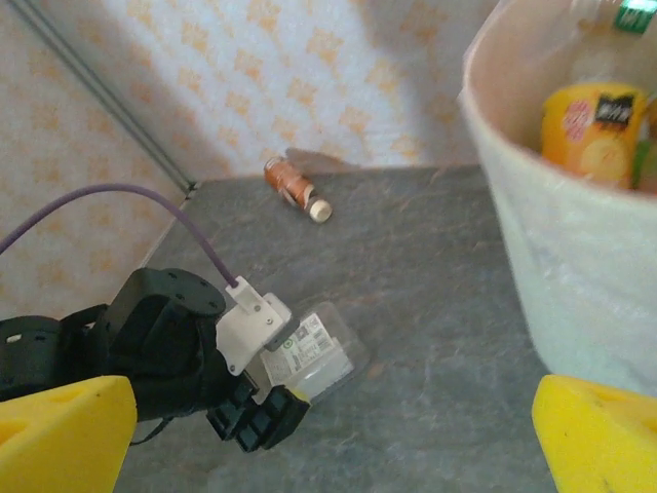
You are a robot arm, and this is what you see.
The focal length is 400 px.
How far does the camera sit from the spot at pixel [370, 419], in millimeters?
435
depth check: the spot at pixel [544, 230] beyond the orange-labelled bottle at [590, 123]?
no
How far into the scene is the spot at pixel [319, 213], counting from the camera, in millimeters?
647
